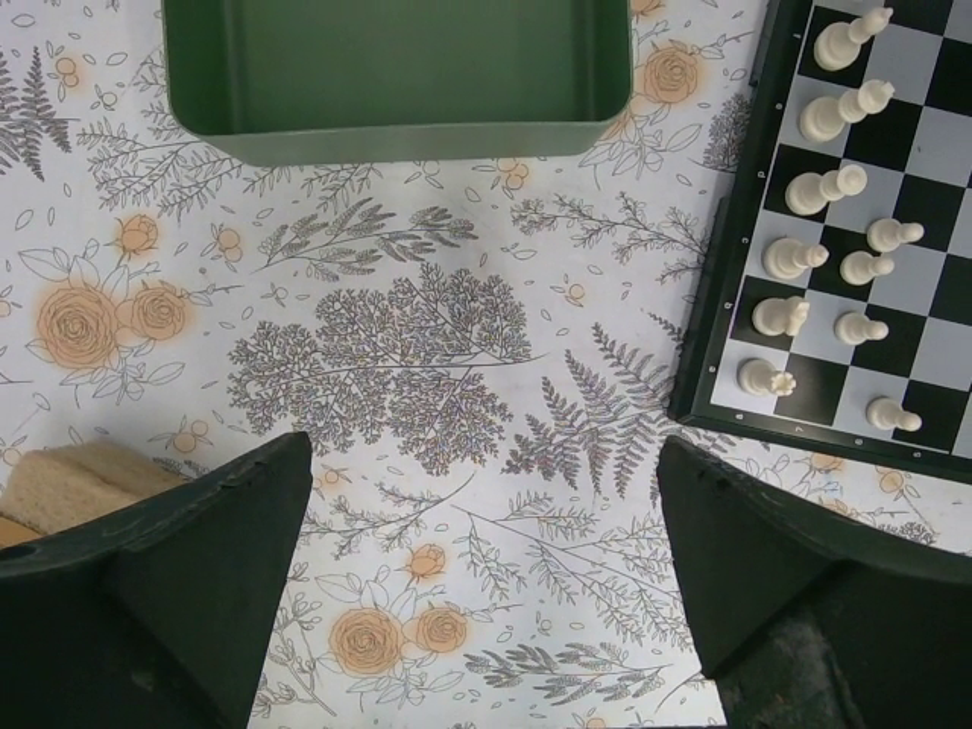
The green tray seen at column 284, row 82 within 300 millimetres of the fingers' ends? (yes/no) -> yes
How far is it, along the gripper's heading, from the fingertips to the white pawn seen at column 886, row 413? -> about 88 millimetres
What direction, left or right, puts the gripper in line with the board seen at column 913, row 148? -> right
Test item: indicate whether the white pawn seen at column 886, row 413 is located left or right of the gripper. -> right
Teleop check — nudging the hand 100 millimetres forward, would it still be short of the board? (yes/no) -> yes
